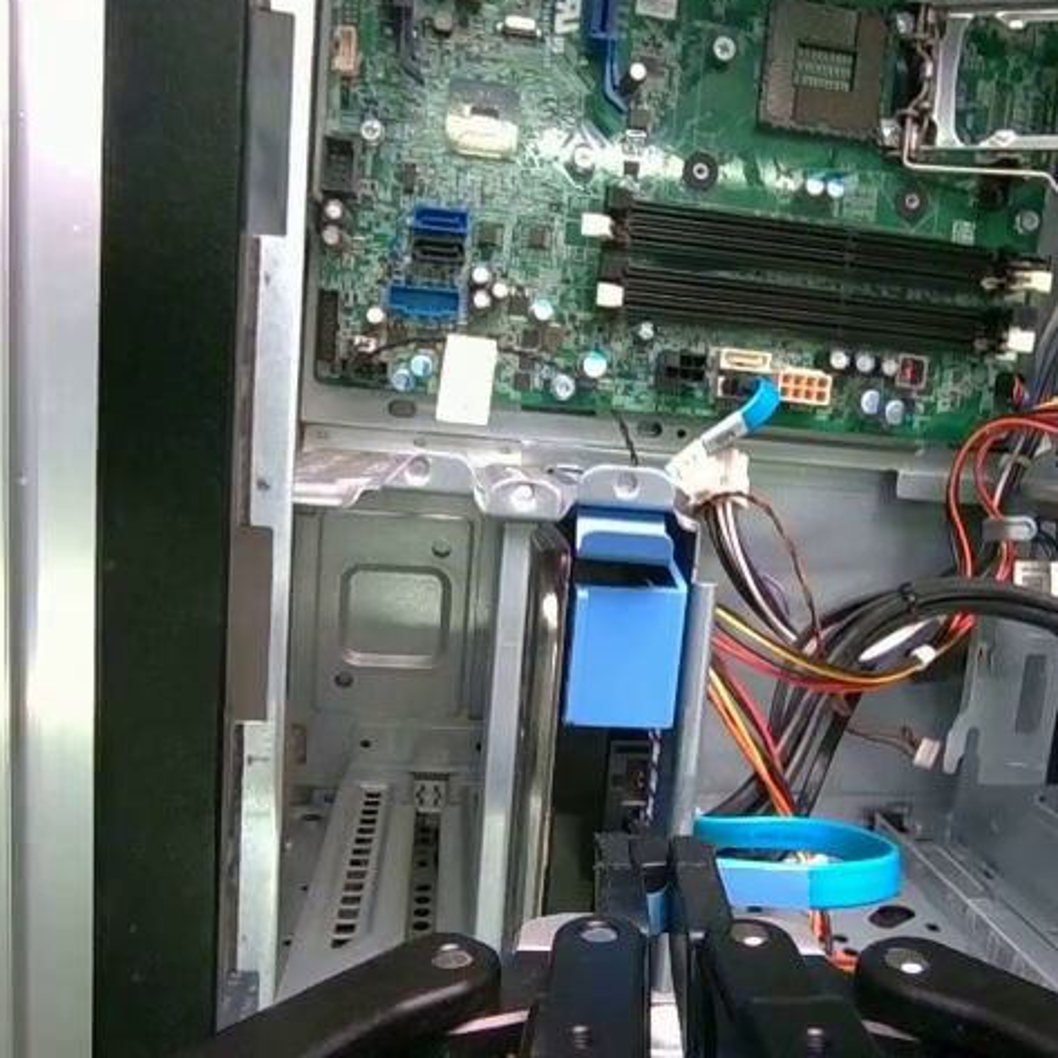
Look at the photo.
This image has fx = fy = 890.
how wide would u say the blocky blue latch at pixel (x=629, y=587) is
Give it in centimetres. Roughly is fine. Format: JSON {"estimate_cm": 2}
